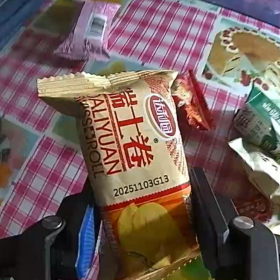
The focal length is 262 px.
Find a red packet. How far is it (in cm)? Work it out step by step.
Position in the image: (190, 108)
Edges: (179, 74), (202, 130)
Size in pixels = sqrt((202 - 179)**2 + (130 - 74)**2) = 61 px
Real size ~ 6.1 cm
Depth = focal length * real size / size in pixels = 262 * 6.1 / 61 = 26.2 cm
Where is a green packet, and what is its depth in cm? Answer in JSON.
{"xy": [267, 127], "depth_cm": 22.1}
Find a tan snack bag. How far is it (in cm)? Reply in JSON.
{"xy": [140, 180], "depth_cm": 9.5}
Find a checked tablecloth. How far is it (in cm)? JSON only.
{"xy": [43, 154], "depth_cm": 25.3}
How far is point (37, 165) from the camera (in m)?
0.247
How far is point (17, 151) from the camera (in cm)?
25.5
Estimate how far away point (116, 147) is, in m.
0.097
